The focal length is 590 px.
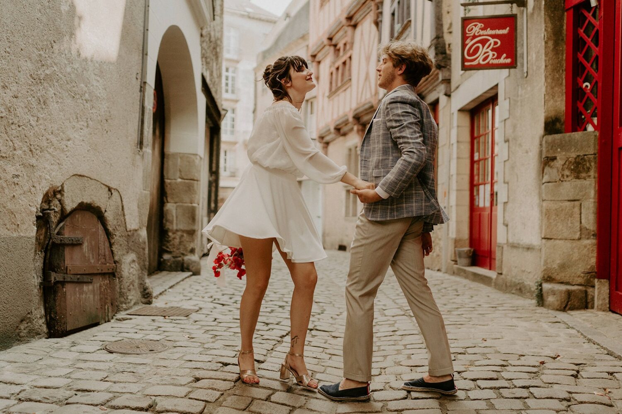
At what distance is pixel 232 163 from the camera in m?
37.4

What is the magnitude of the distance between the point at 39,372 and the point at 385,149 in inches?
78.4

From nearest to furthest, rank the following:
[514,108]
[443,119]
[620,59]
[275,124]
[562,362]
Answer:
[275,124] < [562,362] < [620,59] < [514,108] < [443,119]

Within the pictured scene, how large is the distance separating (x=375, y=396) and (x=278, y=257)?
10389 millimetres

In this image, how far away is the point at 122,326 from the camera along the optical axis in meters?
4.27

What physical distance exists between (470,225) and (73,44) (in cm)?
646

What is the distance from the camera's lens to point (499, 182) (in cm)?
698

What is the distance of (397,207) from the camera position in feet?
8.73

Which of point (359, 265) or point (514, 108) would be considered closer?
point (359, 265)

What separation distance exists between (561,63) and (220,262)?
3989mm

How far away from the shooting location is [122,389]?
2707 mm

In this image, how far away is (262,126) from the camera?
2920 mm

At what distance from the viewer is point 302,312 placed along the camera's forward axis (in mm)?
2920

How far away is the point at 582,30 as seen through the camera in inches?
209

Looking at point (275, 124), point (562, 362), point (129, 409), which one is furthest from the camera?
point (562, 362)

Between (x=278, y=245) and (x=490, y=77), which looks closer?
(x=278, y=245)

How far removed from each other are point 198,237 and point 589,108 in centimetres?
555

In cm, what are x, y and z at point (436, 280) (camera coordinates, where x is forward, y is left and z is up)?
(803, -170, -99)

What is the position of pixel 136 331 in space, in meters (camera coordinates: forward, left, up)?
(4.11, 1.21, -0.86)

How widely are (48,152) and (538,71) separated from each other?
4.44 meters

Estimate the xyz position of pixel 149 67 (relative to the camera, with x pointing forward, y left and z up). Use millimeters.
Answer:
(5586, 1512, 1310)

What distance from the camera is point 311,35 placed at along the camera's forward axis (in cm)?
1952

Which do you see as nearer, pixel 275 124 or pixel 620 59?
pixel 275 124
